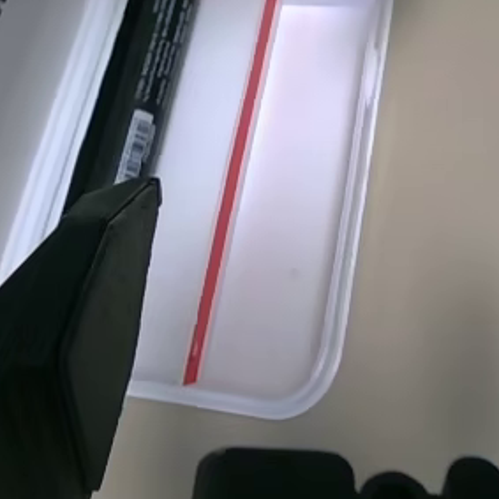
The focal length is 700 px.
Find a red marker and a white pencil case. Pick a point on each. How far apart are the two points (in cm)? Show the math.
Red marker: pixel (157, 25), depth ≈ 22.4 cm
White pencil case: pixel (328, 341), depth ≈ 18.7 cm
Offset across the image ≈ 10.8 cm
Depth offset = 22.4 − 18.7 = 3.7 cm
Total distance = √(offset across the image² + depth offset²) = √(10.8² + 3.7²) = 11.4 cm
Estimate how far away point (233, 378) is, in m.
0.19
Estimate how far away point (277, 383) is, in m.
0.18
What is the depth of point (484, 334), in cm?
18.3
